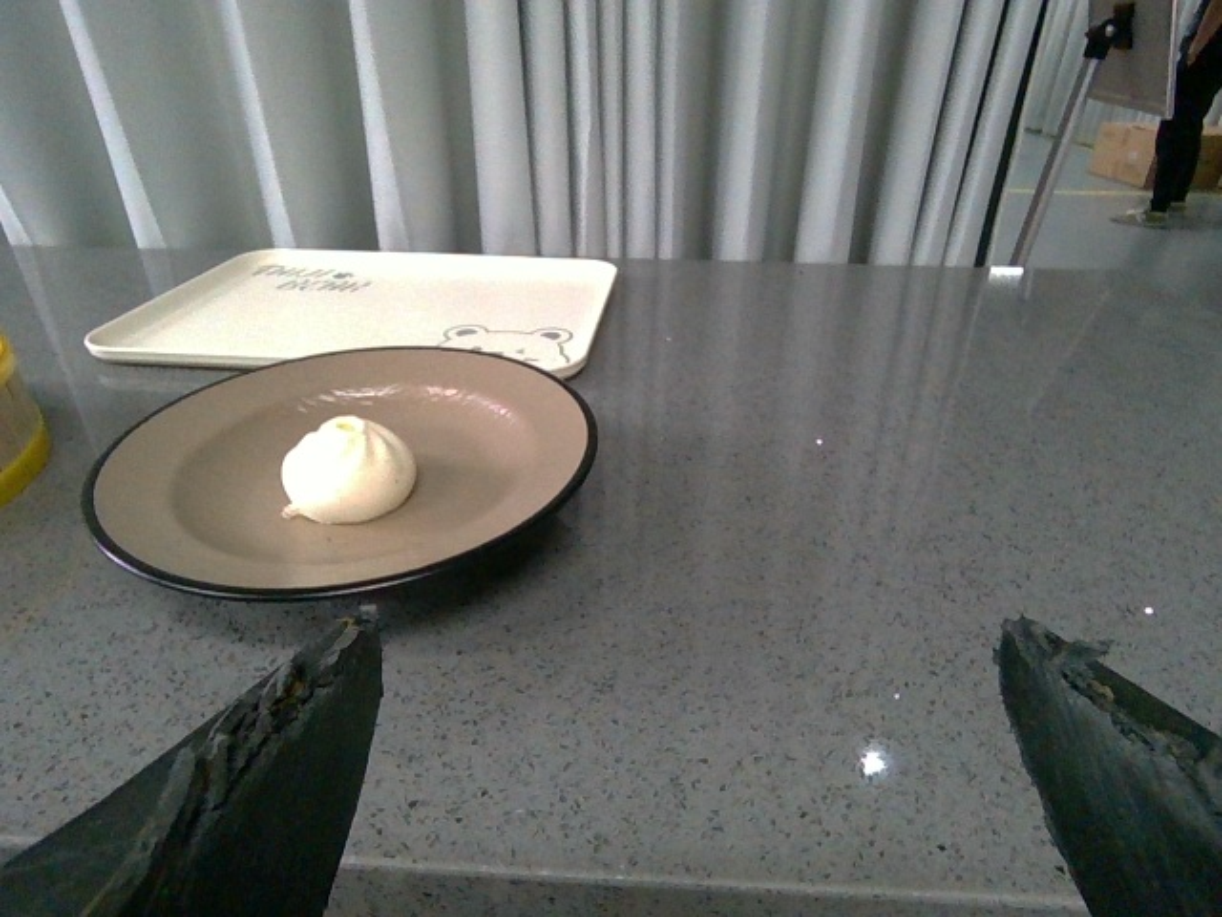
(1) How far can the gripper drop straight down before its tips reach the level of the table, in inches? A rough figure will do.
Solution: 6 inches
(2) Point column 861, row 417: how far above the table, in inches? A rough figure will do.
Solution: 0 inches
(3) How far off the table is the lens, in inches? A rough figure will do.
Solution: 8 inches
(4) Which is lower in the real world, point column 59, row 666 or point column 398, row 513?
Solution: point column 59, row 666
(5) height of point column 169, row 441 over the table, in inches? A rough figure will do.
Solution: 2 inches
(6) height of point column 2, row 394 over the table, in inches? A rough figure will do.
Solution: 2 inches
